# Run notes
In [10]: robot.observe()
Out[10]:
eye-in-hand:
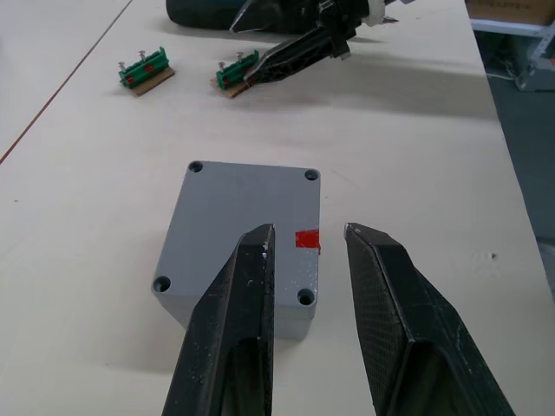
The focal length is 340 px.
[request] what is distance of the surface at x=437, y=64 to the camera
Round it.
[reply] It's about 13 inches away.
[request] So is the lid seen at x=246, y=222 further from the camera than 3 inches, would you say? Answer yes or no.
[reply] yes
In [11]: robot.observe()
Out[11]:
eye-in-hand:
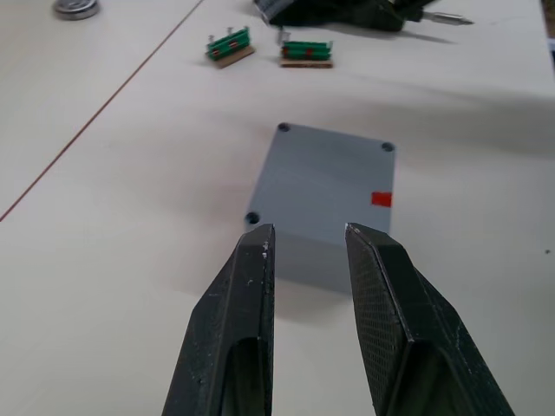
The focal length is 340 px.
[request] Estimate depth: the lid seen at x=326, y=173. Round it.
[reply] The depth is 7 inches.
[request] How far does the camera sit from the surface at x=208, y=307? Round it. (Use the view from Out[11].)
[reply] 3 inches or so.
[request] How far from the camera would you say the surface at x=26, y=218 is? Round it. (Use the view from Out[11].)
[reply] The surface at x=26, y=218 sits about 9 inches away.
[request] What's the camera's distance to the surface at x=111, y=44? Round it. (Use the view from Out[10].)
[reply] The surface at x=111, y=44 sits about 14 inches away.
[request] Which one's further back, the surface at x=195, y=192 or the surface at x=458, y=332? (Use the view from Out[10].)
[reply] My answer is the surface at x=195, y=192.
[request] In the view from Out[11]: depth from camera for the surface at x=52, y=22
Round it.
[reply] Estimated at 15 inches.
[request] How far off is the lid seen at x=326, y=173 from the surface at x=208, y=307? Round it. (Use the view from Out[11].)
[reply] Approximately 5 inches.
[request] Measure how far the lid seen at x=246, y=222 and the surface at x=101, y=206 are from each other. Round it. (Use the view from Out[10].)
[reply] Roughly 5 inches in a straight line.
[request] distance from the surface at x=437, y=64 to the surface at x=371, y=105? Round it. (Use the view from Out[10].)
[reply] My estimate is 4 inches.
